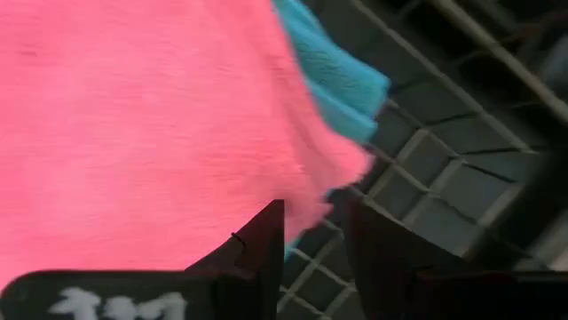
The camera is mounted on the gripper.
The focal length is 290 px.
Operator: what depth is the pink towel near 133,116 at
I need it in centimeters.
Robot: The depth is 11.6 centimeters.
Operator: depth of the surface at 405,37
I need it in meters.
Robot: Roughly 0.158 meters.
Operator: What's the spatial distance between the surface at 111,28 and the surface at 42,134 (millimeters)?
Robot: Looks like 53 millimeters.
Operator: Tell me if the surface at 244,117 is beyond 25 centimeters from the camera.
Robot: Nope
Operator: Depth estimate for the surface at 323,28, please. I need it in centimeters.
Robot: The depth is 15.6 centimeters.
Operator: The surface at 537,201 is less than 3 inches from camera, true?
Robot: Nope
